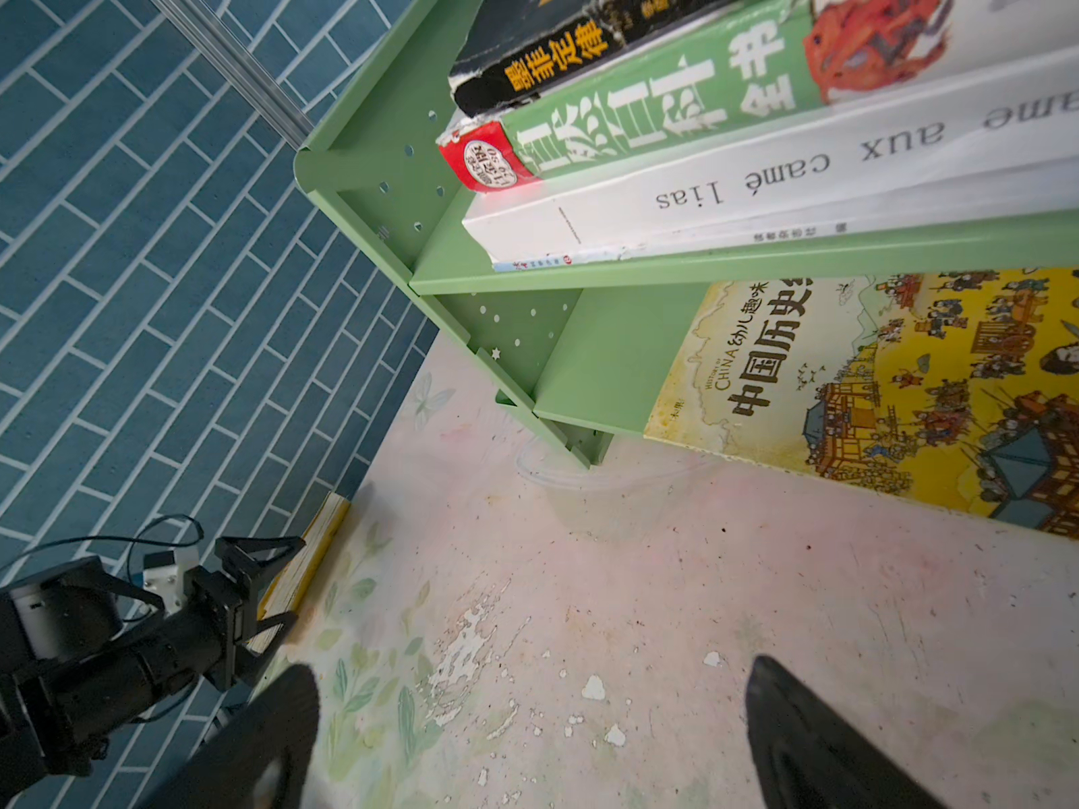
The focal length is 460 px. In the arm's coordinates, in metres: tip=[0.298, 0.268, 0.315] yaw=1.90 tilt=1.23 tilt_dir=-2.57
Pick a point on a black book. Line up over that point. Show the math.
Black book: at (536, 43)
Going straight down, the gripper lands at: (784, 775)
Error right in the image: about 0.043 m, ignoring height (the point only appears left of the landing spot because of the viewpoint)
Error up in the image: about 0.149 m
Image right, in the arm's axes = (cos(yaw), sin(yaw)) = (cos(1.90), sin(1.90)) = (-0.323, 0.946)
Image up, in the arm's axes = (-sin(yaw), cos(yaw)) = (-0.946, -0.323)
Move = error right * image right + error up * image up = 0.043 * (-0.323, 0.946) + 0.149 * (-0.946, -0.323) = (-0.155, -0.007) m
New position = tip + move = (0.298, 0.268) + (-0.155, -0.007) = (0.143, 0.261) m
Distance to move = sqrt((-0.155)^2 + (-0.007)^2) = 0.155 m
Lined up already (within 0.02 m)? 0.155 >= 0.02, so no
